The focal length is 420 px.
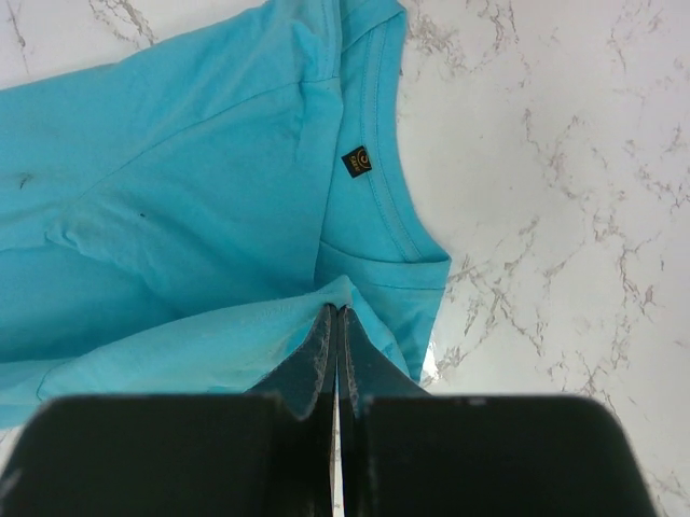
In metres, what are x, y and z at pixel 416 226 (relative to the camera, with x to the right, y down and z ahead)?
(0.049, -0.022, 0.279)

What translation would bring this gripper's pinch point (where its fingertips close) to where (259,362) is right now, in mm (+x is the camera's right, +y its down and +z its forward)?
(-51, 44, 117)

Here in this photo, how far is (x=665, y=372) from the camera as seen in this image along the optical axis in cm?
28.4

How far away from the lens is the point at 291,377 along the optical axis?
0.09m

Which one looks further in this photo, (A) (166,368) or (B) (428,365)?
(B) (428,365)

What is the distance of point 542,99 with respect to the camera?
27.4 cm

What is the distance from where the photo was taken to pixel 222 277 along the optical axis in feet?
0.90

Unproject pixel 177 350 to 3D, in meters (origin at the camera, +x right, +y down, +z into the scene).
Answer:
(-0.099, 0.054, 0.250)

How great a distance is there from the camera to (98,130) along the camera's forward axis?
274 mm

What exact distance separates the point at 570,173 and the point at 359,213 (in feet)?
0.47

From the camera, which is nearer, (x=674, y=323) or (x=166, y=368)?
(x=166, y=368)

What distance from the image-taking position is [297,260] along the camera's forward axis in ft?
0.91

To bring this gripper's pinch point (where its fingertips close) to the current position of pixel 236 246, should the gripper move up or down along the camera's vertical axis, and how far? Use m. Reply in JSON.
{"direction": "up", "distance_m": 0.029}

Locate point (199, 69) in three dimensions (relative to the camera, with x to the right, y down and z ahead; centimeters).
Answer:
(-9.2, -12.3, 27.0)

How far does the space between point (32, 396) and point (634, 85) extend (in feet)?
1.46

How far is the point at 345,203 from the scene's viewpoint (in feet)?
0.91

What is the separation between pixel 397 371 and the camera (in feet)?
0.30

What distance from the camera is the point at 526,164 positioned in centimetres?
27.6

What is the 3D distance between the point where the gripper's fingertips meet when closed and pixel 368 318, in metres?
0.12

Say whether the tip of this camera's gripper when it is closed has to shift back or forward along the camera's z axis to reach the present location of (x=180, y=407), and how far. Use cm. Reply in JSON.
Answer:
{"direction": "back", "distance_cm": 11.5}

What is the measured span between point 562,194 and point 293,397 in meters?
0.26

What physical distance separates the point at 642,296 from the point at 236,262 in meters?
0.27

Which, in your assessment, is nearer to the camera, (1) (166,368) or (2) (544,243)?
(1) (166,368)

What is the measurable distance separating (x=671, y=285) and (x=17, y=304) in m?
0.44

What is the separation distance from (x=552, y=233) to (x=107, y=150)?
29.9 centimetres
